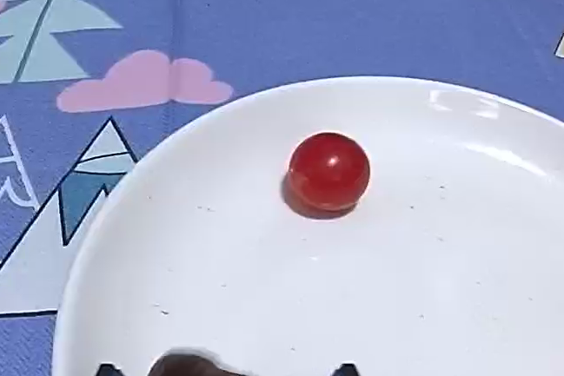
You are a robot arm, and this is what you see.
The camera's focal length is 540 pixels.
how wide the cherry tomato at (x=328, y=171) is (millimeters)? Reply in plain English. The physical width of the cherry tomato at (x=328, y=171) comes out to 30 millimeters.
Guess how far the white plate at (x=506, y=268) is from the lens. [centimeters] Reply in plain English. The white plate at (x=506, y=268) sits 19.1 centimeters from the camera.
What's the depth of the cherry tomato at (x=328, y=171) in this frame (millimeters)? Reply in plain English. The estimated depth of the cherry tomato at (x=328, y=171) from the camera is 189 millimeters.
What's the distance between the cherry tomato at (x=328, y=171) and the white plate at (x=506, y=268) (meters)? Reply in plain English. Measured in 3D, the distance from the cherry tomato at (x=328, y=171) to the white plate at (x=506, y=268) is 0.082 meters.
